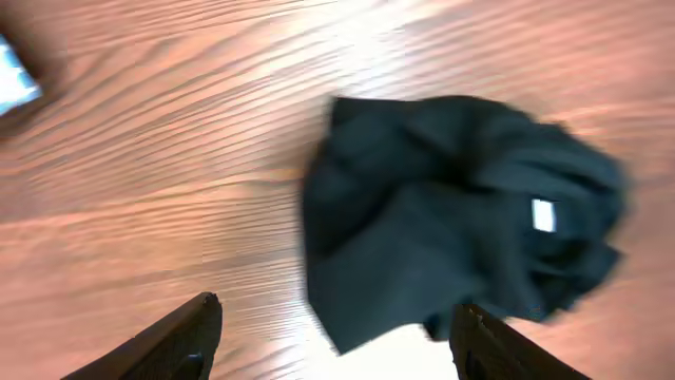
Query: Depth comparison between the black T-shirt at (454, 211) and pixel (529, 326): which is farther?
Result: pixel (529, 326)
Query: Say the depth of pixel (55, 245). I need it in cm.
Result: 30 centimeters
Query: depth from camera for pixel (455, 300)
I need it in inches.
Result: 9 inches
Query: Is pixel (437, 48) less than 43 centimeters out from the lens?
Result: yes
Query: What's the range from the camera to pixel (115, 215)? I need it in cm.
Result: 30 centimeters
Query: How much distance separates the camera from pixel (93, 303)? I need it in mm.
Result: 317 millimeters
